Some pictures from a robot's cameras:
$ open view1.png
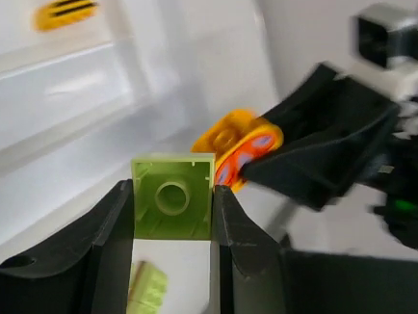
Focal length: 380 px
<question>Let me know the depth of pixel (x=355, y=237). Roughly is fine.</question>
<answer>37 inches.</answer>
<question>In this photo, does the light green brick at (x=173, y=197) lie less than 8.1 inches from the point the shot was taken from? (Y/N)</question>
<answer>Y.</answer>
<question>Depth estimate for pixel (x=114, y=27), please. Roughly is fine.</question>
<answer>18 inches.</answer>
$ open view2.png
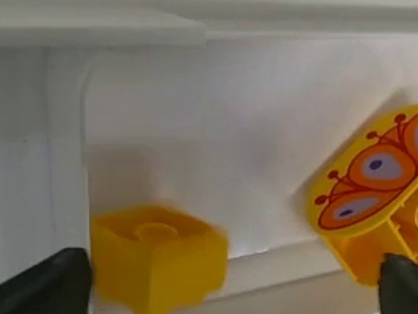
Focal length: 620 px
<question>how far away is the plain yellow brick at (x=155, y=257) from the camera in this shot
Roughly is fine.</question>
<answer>7 inches.</answer>
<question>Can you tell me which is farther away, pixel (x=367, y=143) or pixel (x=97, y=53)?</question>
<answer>Pixel (x=367, y=143).</answer>
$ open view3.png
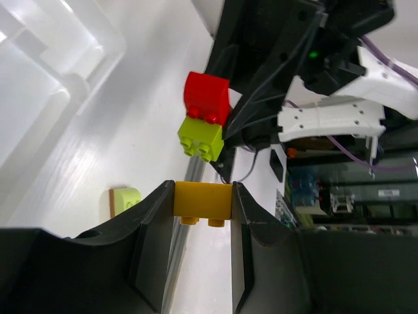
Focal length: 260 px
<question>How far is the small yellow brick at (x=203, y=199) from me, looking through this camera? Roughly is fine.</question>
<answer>5 inches.</answer>
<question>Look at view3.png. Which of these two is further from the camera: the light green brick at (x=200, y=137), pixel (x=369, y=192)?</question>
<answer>Pixel (x=369, y=192).</answer>
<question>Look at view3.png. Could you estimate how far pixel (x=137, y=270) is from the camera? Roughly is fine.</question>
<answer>3 inches.</answer>
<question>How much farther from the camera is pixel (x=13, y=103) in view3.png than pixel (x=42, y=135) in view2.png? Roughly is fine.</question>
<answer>3 inches.</answer>
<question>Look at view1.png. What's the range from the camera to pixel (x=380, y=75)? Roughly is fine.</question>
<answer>12 inches.</answer>
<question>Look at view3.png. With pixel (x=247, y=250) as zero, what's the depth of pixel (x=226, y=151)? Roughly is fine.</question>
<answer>22 inches.</answer>
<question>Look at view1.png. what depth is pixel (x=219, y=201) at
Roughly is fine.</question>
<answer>5 inches.</answer>
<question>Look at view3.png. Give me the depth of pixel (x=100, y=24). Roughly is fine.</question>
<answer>13 inches.</answer>
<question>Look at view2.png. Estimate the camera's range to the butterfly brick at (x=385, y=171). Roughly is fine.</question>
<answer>8 inches.</answer>
